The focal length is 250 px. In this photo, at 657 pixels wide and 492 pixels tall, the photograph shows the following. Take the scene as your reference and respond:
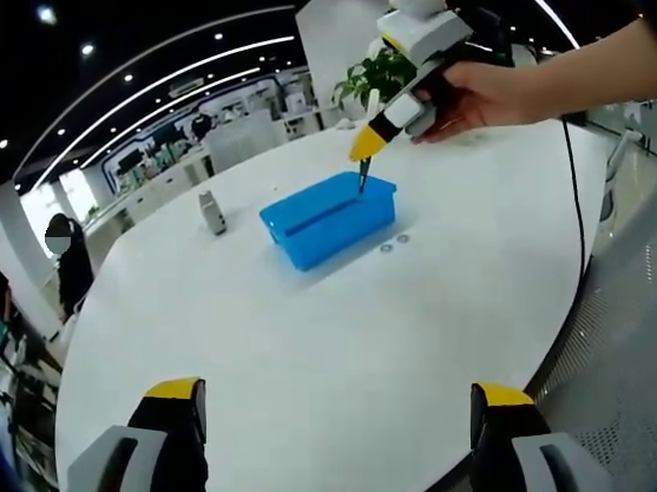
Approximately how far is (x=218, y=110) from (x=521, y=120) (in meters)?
5.496

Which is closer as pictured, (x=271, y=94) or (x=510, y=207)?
(x=510, y=207)

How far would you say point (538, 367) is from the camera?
132mm

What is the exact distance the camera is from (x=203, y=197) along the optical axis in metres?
0.481

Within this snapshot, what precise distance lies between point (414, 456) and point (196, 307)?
316 millimetres

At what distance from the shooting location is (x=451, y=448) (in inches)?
4.47

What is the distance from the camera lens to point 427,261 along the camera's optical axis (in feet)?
0.880

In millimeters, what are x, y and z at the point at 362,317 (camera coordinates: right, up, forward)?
(33, -69, 231)

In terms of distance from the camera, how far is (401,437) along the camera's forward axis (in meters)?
0.133

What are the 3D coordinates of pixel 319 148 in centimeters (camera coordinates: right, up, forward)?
(-3.5, 34.3, 82.5)

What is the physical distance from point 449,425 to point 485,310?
0.373 feet

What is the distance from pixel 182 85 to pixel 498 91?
566.3cm

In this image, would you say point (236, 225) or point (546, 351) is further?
point (236, 225)

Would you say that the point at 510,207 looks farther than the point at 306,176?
No

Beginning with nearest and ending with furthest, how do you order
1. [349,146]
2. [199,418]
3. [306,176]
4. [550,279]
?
[199,418], [550,279], [306,176], [349,146]

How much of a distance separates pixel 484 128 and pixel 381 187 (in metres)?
0.700

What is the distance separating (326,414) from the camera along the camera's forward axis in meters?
0.163

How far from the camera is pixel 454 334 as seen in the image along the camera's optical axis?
0.617ft

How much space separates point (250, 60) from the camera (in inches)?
156.25

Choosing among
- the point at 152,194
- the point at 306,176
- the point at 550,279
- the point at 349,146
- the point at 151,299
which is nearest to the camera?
the point at 550,279

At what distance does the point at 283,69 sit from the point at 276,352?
574.0 centimetres

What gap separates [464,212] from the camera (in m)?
0.326

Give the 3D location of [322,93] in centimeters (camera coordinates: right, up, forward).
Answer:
(-11.0, 220.0, 311.6)
